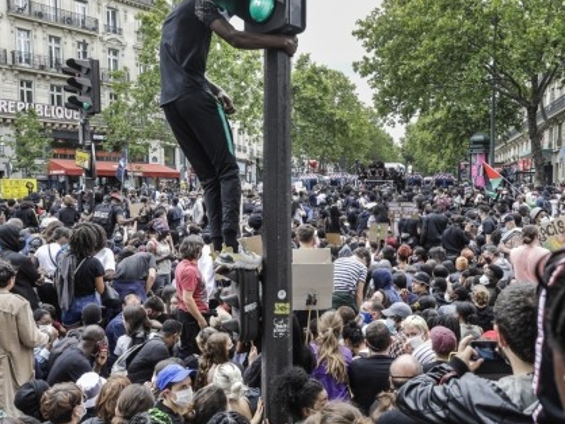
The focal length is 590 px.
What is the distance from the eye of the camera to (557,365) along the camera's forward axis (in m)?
1.06

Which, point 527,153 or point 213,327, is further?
point 527,153

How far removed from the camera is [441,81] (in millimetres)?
26833

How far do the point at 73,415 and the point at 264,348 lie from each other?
4.37 ft

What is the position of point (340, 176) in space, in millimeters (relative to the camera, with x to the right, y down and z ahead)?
(5680, -3411, 56995)

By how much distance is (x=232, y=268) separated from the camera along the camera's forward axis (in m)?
3.30

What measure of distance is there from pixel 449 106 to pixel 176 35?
2592 cm

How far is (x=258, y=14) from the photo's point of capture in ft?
10.7

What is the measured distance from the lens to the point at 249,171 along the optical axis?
76.6m

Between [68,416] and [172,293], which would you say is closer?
[68,416]

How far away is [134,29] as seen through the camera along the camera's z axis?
50.1 metres

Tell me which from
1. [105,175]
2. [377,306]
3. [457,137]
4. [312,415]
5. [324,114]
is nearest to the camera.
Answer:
[312,415]

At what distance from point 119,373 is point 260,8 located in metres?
3.36

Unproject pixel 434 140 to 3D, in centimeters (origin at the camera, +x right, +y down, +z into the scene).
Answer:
(940, -444, 3613)

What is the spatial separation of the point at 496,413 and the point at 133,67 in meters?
51.1

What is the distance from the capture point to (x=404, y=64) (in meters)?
27.1

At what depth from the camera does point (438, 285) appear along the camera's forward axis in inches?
322

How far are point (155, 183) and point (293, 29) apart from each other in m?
49.5

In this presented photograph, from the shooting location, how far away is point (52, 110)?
44988mm

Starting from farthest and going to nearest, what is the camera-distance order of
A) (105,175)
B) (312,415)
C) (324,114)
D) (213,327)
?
(324,114) → (105,175) → (213,327) → (312,415)

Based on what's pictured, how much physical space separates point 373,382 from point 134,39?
4974 centimetres

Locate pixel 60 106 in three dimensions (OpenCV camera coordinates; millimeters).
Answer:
(-17005, -8077, 46028)

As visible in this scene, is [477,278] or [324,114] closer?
[477,278]
